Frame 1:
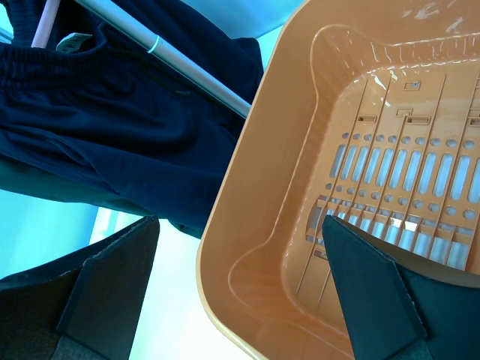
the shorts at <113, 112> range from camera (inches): 14
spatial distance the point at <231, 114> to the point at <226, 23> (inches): 10
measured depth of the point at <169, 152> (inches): 16
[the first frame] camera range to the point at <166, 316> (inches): 22
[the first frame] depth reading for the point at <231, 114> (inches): 21
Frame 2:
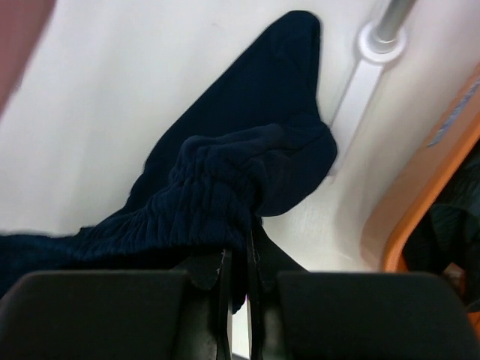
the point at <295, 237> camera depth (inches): 15
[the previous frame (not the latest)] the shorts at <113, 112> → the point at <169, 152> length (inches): 3
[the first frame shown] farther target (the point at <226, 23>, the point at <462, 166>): point at <226, 23>
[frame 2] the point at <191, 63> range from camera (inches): 16
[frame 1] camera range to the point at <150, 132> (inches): 15
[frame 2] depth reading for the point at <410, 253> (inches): 13
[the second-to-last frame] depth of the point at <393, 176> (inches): 14
